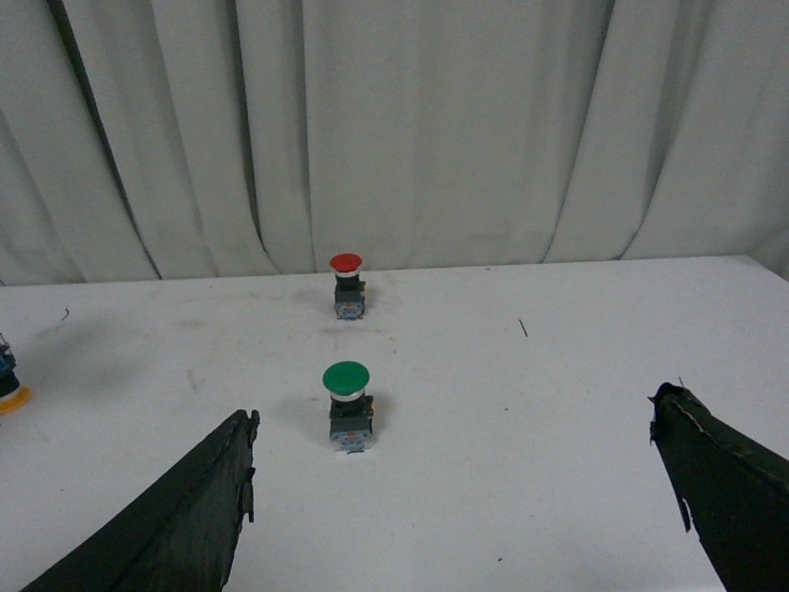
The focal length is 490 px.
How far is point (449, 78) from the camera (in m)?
0.587
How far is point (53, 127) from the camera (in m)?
0.591
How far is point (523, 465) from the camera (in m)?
0.436
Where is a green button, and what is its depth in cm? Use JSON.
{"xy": [347, 379], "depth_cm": 41.7}
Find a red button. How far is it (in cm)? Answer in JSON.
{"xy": [349, 262], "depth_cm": 61.7}
